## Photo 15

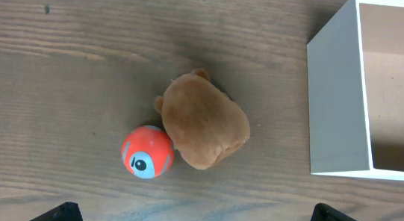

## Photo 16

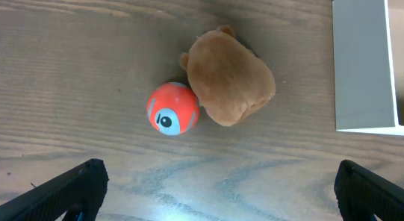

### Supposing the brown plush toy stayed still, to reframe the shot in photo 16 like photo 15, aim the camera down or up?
up

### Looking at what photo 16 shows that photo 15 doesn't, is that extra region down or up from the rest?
down

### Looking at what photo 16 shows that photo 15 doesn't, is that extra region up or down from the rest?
down

